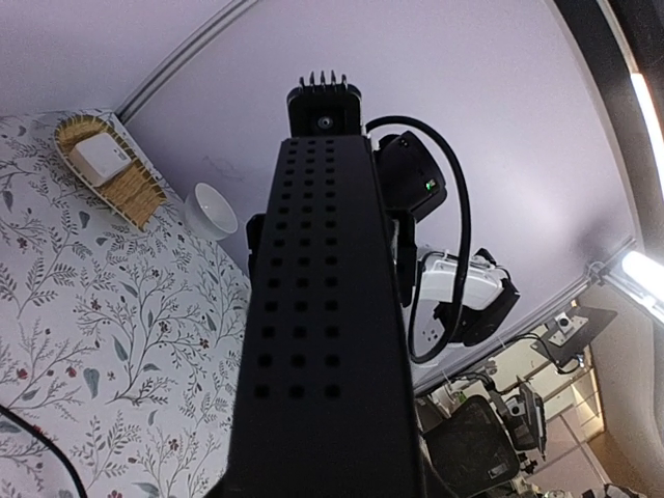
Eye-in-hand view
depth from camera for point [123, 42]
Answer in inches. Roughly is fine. 17 inches
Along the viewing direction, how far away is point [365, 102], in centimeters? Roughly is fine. 68 centimeters
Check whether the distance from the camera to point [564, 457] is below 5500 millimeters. yes
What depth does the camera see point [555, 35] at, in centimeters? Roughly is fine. 61 centimeters
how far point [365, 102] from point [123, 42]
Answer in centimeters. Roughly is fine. 47 centimeters
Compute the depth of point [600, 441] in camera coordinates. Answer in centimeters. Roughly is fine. 333 centimeters
